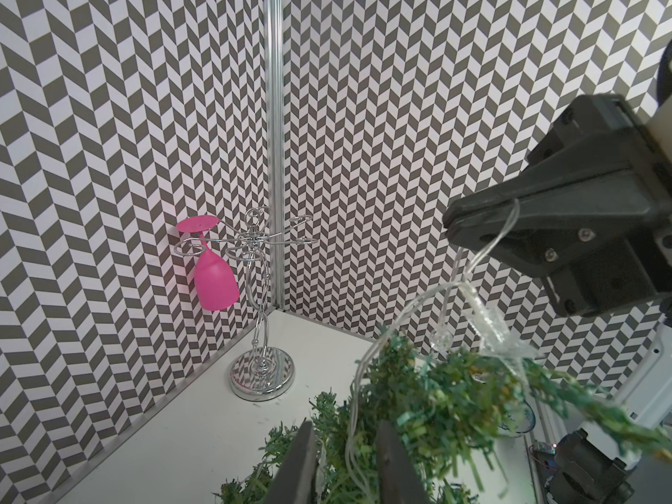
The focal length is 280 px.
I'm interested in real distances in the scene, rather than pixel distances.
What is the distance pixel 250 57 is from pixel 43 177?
457 millimetres

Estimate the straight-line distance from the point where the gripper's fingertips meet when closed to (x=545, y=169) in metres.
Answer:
0.14

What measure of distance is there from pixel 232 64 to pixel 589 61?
662 mm

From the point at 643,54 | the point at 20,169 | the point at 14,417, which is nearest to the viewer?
the point at 20,169

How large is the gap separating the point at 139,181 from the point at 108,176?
4.7 centimetres

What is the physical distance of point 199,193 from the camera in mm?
577

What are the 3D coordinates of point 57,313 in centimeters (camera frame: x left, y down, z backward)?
(40.3, 8.3, -38.7)

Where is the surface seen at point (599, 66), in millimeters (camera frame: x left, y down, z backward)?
(-458, -305, -523)

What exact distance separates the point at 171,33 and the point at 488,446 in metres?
0.62

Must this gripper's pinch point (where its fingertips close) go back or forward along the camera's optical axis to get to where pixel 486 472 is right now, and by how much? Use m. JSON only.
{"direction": "back", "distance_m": 0.019}

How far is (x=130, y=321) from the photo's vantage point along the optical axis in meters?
0.49

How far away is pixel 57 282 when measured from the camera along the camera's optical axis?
38.1 centimetres

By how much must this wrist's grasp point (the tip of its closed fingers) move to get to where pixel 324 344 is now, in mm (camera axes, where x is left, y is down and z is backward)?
(29, 183, -663)

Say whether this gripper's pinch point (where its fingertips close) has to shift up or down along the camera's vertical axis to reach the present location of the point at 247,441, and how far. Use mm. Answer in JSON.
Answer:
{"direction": "down", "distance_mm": 273}

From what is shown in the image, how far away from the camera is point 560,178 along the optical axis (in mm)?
135

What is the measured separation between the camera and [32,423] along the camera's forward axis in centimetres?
38.2

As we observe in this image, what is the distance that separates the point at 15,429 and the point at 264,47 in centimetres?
78.9

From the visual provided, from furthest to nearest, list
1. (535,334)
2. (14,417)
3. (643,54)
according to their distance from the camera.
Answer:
(535,334)
(643,54)
(14,417)

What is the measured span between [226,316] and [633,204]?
76.7 cm

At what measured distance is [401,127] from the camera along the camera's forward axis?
0.66 m

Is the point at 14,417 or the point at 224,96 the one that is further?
the point at 224,96

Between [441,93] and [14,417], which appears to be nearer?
[14,417]

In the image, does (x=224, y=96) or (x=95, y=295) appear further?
(x=224, y=96)

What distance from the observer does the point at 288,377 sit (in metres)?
0.63

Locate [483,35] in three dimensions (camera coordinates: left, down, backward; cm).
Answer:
(-27.8, -38.3, -56.2)

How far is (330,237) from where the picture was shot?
0.81 metres

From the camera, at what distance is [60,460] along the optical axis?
1.384ft
